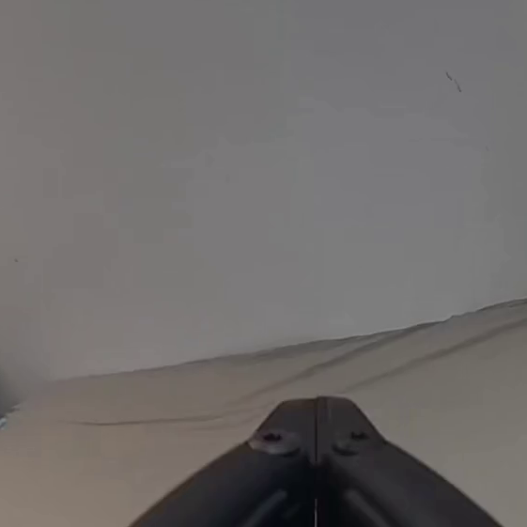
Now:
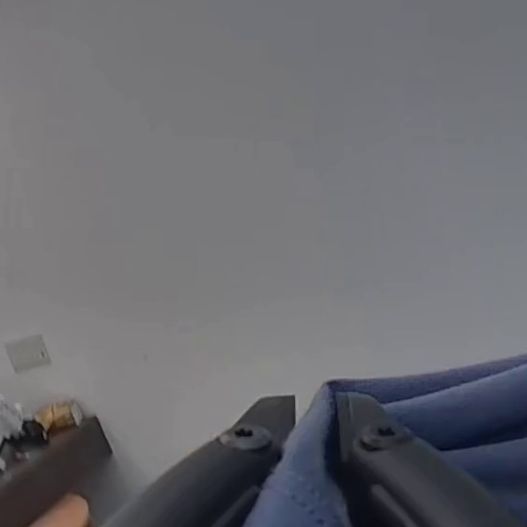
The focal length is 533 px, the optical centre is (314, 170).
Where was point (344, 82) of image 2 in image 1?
[238, 22]
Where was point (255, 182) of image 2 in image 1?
[141, 104]
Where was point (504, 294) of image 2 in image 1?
[360, 245]
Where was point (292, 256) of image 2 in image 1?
[164, 179]
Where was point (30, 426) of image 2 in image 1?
out of view
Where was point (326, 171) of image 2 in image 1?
[208, 102]
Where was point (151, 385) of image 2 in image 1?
[18, 290]
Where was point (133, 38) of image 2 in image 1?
out of view
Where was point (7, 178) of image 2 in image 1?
out of view
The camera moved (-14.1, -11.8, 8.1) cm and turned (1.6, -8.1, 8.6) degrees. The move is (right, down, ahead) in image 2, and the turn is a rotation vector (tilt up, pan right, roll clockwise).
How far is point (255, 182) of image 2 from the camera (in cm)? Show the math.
Same point in image 1: (141, 104)
Lens distortion: too large to triangulate
Depth ≈ 142.7 cm
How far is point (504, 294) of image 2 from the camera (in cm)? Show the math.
Same point in image 1: (360, 245)
Lens distortion: too large to triangulate
Depth ≈ 132.2 cm
